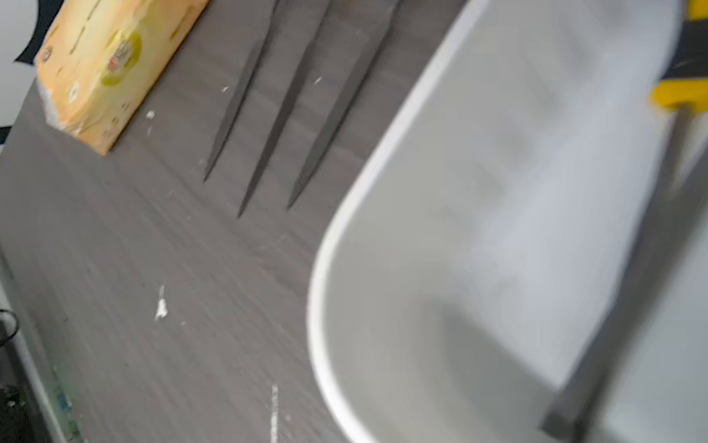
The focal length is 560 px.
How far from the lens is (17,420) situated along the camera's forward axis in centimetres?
33.8

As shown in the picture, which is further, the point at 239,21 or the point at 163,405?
the point at 239,21

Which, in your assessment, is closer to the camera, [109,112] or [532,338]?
[532,338]

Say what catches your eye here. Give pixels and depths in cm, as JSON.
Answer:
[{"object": "storage box", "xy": [410, 141], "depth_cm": 18.0}]

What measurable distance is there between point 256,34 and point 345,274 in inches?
7.76

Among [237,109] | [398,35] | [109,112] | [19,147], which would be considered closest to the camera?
[398,35]

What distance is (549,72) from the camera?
20.6cm

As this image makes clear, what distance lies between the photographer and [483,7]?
176 millimetres

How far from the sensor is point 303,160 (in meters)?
0.286

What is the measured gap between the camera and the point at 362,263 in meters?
0.186

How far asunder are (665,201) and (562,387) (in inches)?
2.32

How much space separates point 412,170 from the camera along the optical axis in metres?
0.186

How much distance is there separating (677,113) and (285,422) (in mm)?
171

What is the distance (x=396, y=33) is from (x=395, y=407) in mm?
165

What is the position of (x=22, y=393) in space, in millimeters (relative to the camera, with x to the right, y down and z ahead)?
(-238, 115, 353)

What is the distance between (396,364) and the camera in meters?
0.195

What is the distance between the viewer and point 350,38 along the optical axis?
293mm

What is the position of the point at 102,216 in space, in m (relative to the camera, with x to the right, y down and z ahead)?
(-0.180, -0.005, 0.376)
